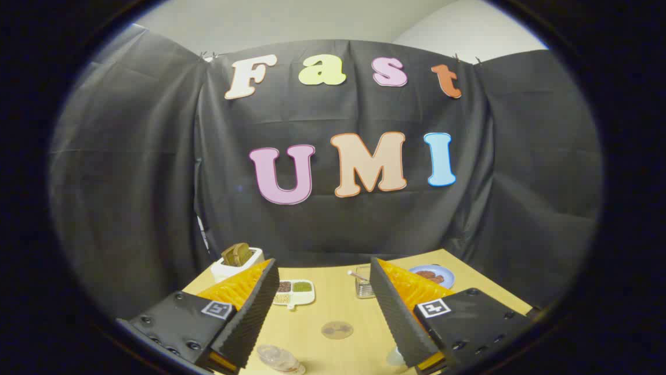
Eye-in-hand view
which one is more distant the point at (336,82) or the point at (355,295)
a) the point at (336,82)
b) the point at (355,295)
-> a) the point at (336,82)
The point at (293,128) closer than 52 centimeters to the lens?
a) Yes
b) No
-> b) No
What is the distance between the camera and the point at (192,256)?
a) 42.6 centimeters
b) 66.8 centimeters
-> b) 66.8 centimeters
